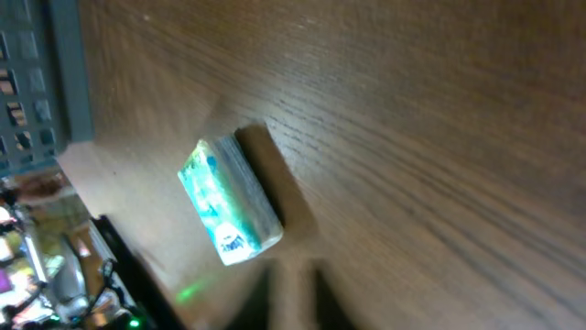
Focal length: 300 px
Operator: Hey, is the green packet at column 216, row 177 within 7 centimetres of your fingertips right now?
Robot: no
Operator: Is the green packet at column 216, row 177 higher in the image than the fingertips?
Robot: yes
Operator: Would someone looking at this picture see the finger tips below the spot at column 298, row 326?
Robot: no
